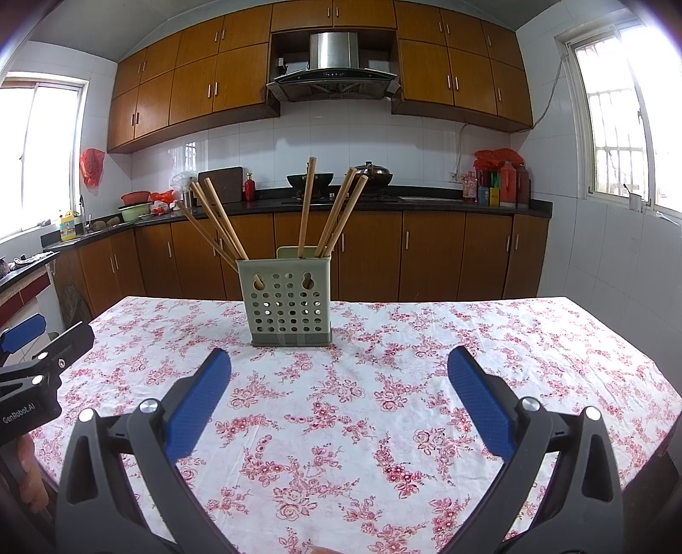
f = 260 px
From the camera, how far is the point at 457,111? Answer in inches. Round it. 57 in
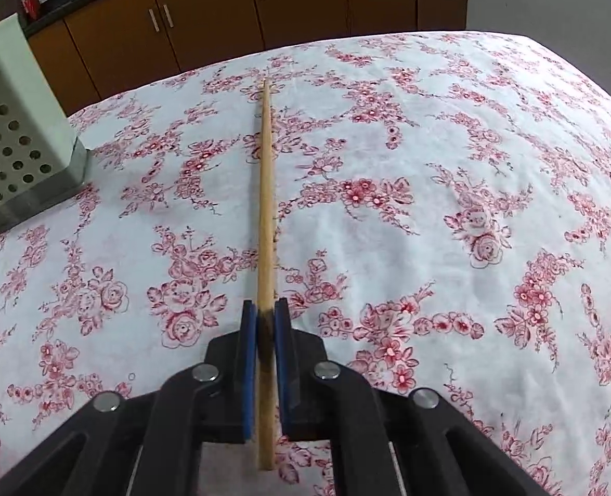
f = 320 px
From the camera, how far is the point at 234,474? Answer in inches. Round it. 4 in
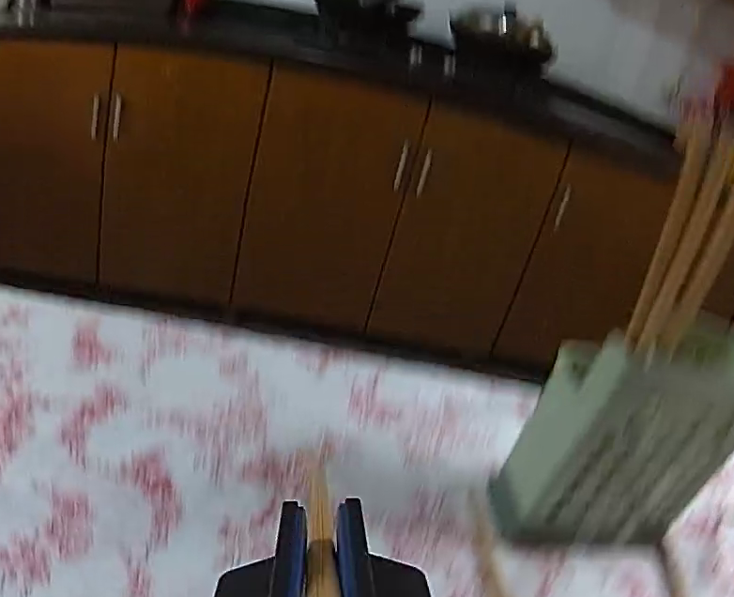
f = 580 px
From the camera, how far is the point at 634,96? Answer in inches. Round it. 72 in
